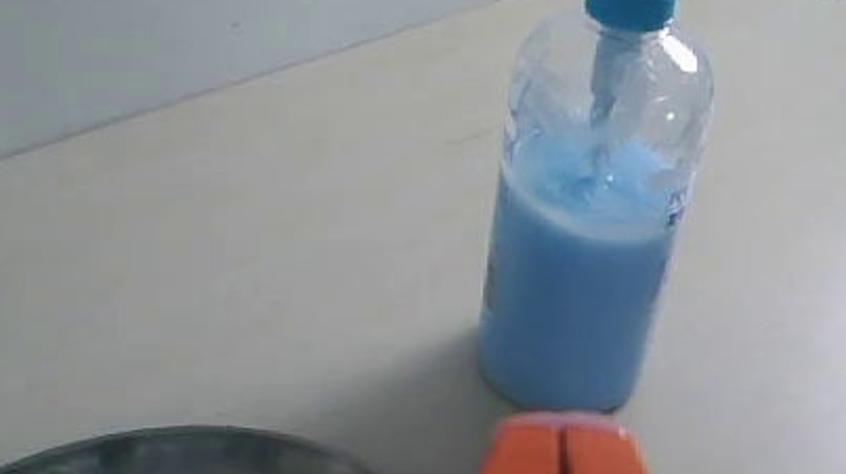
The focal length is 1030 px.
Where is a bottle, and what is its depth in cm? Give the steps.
Location: (611, 84)
Endpoints: (511, 111), (703, 136)
Span in the image = sqrt((703 - 511)^2 + (136 - 111)^2) = 194 px
True span ≈ 7.8 cm
Depth = focal length * true span / span in the image = 1030 * 7.8 / 194 = 41.4 cm
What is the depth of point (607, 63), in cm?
39.0
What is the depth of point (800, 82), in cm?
82.3
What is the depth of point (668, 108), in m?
0.399
